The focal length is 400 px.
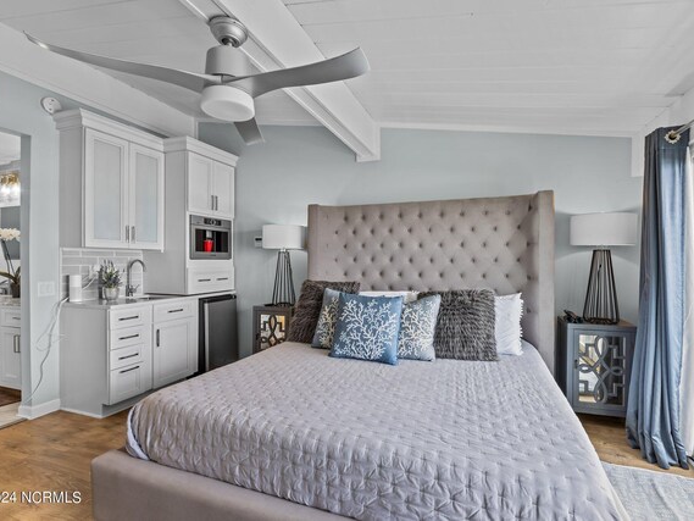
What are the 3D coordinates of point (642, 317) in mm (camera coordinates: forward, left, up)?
(2569, -1934, -376)

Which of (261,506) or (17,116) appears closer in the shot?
(261,506)

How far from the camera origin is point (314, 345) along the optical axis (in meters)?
2.89

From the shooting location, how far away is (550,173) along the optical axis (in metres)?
3.40

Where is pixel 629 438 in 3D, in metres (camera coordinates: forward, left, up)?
(2.67, -1.93, -1.21)

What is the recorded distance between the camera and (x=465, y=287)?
3316mm

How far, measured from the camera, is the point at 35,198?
3.24m

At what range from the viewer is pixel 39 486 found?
2.32 m

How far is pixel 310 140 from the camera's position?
4182 millimetres

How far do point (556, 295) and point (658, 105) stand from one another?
5.17ft

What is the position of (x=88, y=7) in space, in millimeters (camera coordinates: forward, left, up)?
(2476, 1542, 1510)

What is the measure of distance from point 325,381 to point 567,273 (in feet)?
7.94

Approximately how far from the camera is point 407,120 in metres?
3.62

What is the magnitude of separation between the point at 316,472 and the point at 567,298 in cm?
280

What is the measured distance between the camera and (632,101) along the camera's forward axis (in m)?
2.69

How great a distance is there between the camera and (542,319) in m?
3.05

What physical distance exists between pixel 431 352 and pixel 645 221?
1.66 m

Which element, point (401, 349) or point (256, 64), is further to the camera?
point (401, 349)

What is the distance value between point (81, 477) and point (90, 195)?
2.08 meters

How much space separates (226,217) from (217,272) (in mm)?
598

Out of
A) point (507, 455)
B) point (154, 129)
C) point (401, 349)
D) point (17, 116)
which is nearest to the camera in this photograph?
point (507, 455)

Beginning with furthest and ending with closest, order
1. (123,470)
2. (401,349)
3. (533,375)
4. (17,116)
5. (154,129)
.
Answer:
(154,129) → (17,116) → (401,349) → (533,375) → (123,470)

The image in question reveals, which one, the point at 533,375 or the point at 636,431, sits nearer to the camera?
the point at 533,375
